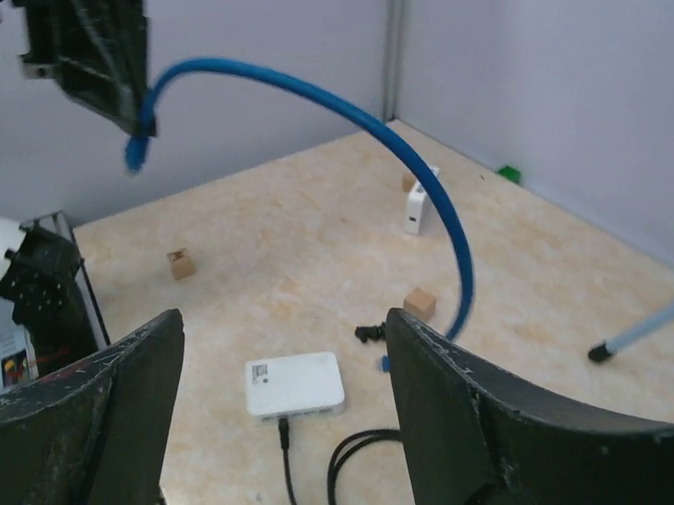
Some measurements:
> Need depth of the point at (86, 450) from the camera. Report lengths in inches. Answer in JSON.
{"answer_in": 3.0}
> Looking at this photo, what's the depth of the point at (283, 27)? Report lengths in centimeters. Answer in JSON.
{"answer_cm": 81.9}
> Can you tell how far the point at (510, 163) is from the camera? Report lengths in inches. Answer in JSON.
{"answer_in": 34.1}
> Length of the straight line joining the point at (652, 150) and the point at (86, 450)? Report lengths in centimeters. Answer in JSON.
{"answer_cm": 78.1}
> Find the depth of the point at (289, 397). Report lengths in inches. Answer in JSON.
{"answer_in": 18.8}
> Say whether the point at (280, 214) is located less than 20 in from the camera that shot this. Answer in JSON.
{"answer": false}
